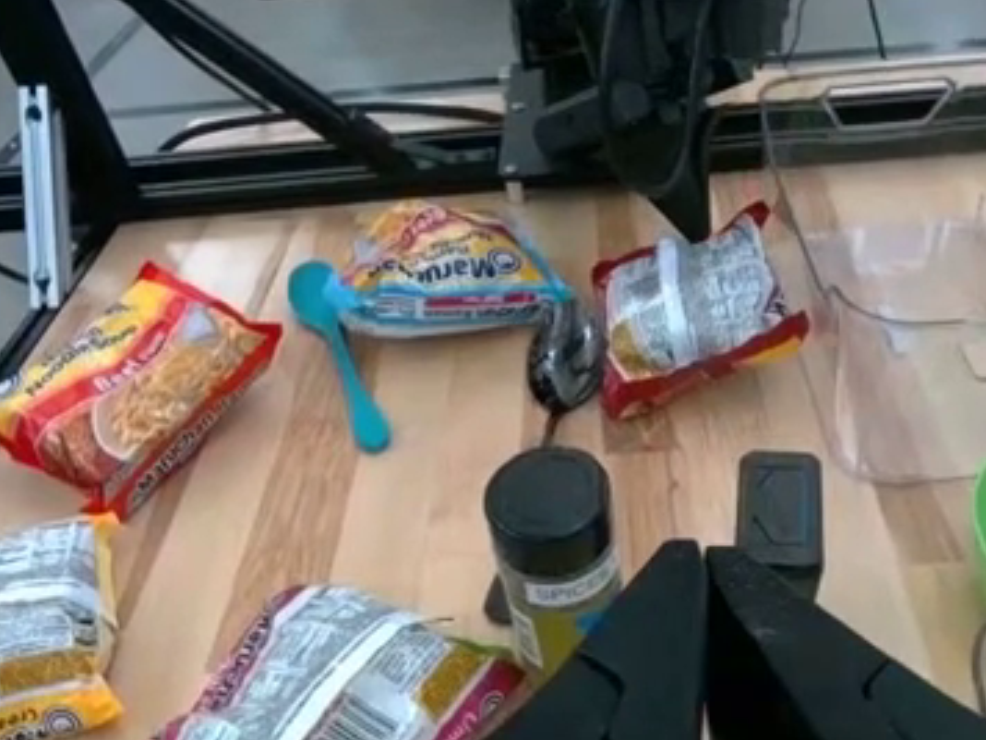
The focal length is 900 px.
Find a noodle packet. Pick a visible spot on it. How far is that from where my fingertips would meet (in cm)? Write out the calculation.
Where the fingertips would meet: pixel (710, 584), depth: about 10.9 cm
Noodle packet: pixel (106, 411), depth: about 45.7 cm
Forward = object depth - fingertip depth = 45.7 - 10.9 = 34.8 cm
Right of the fingertips: about -27.4 cm
Down from the fingertips: about -2.8 cm
Total distance = sqrt(forward^2 + right^2 + down^2) = sqrt(34.8^2 + (-27.4)^2 + (-2.8)^2) = 44.4 cm
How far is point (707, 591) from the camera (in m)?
0.09
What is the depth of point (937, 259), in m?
0.58
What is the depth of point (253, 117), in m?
0.79
